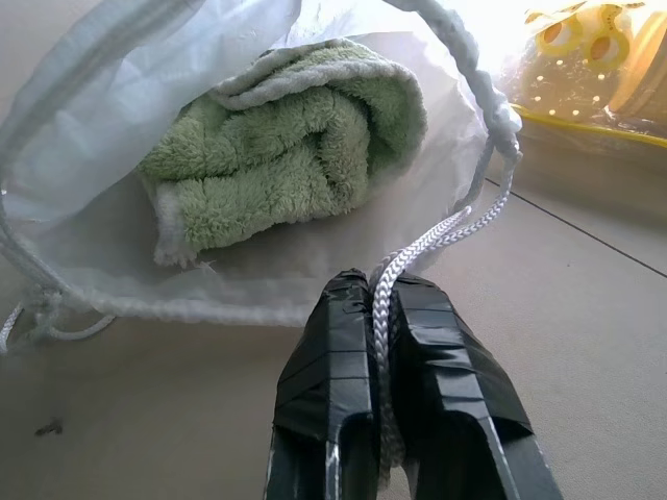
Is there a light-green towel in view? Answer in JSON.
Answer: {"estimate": true}
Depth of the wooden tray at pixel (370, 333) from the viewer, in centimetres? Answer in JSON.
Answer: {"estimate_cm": null}
